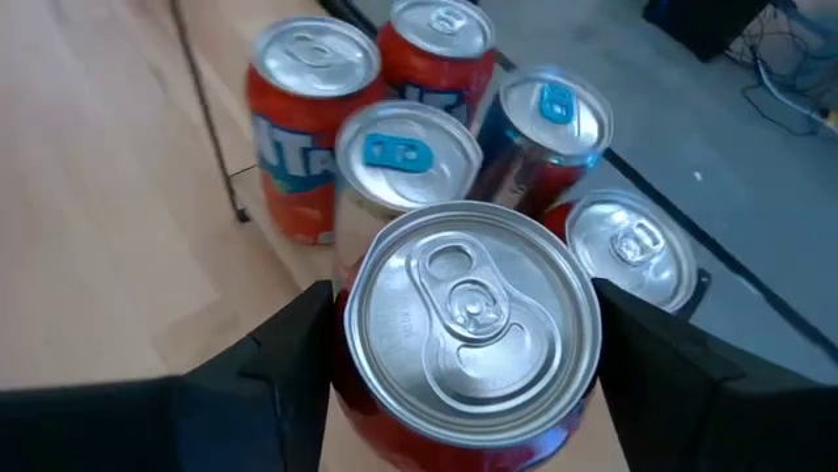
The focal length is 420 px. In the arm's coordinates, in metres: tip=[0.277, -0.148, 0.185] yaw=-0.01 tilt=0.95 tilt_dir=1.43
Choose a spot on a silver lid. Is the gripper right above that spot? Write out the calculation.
Silver lid: at (473, 320)
Going straight down, the gripper lands at: (458, 306)
Gap right in the picture ≈ -0.002 m
Gap up in the picture ≈ -0.011 m
Picture right, in the arm's axes = (cos(yaw), sin(yaw)) = (cos(-0.01), sin(-0.01)) = (1.000, -0.010)
Picture up, in the arm's axes = (-sin(yaw), cos(yaw)) = (0.010, 1.000)
Move = gap right · picture right + gap up · picture up = -0.002 · (1.000, -0.010) + (-0.011) · (0.010, 1.000) = (-0.002, -0.011) m
Target = tip + move = (0.277, -0.148) + (-0.002, -0.011) = (0.275, -0.159) m
Distance to move = √((-0.002)² + (-0.011)²) = 0.011 m
Lined up (within 0.02 m)? 0.011 < 0.02, so yes
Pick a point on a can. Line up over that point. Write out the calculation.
Can: at (437, 33)
Going straight down, the gripper lands at: (458, 306)
Gap right in the picture ≈ 0.001 m
Gap up in the picture ≈ 0.154 m
Picture right, in the arm's axes = (cos(yaw), sin(yaw)) = (cos(-0.01), sin(-0.01)) = (1.000, -0.010)
Picture up, in the arm's axes = (-sin(yaw), cos(yaw)) = (0.010, 1.000)
Move = gap right · picture right + gap up · picture up = 0.001 · (1.000, -0.010) + 0.154 · (0.010, 1.000) = (0.003, 0.154) m
Target = tip + move = (0.277, -0.148) + (0.003, 0.154) = (0.280, 0.006) m
Distance to move = √(0.003² + 0.154²) = 0.154 m
Already lined up (within 0.02 m)? 0.154 ≥ 0.02, so no
